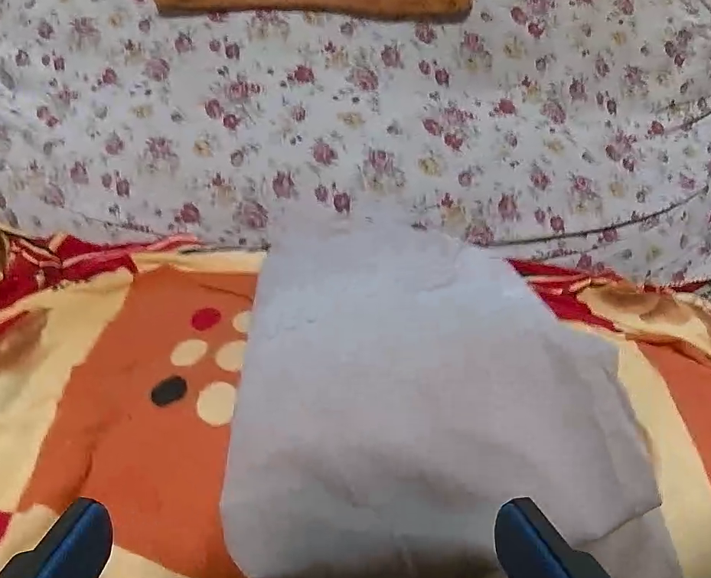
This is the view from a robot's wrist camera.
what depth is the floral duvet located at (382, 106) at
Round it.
Approximately 54 centimetres.
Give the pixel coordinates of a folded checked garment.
Not visible.
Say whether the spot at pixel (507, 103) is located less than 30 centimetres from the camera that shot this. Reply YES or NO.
NO.
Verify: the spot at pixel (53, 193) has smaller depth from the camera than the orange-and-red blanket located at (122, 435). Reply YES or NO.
NO.
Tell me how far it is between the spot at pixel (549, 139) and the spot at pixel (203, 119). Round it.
Approximately 43 centimetres.
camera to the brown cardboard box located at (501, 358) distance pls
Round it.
Not in frame.
